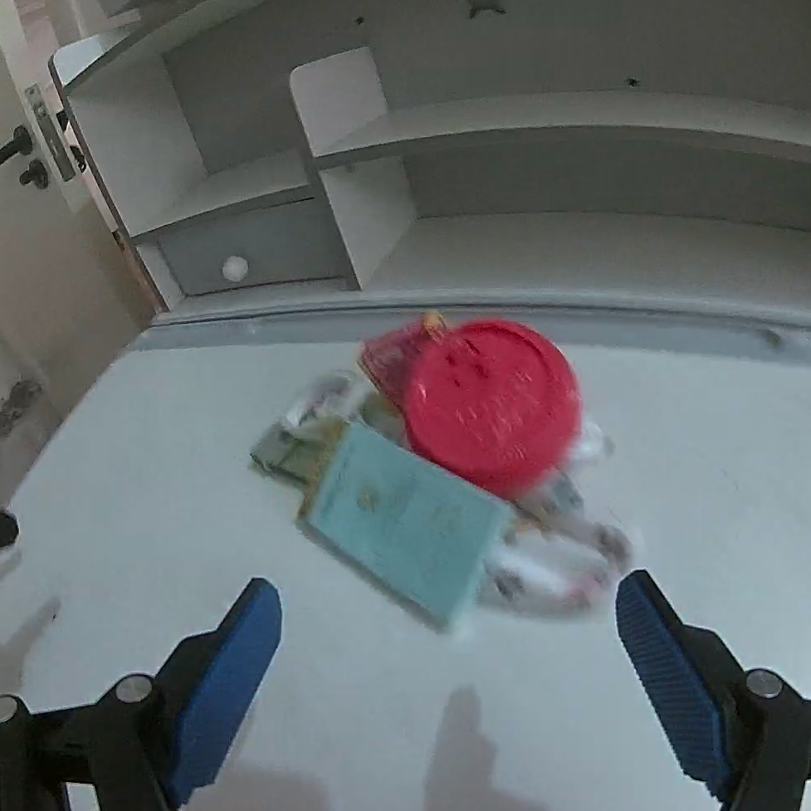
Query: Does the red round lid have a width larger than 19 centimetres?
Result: No
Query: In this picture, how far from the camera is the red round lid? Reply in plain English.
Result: The camera sees the red round lid at a depth of 21.8 centimetres.
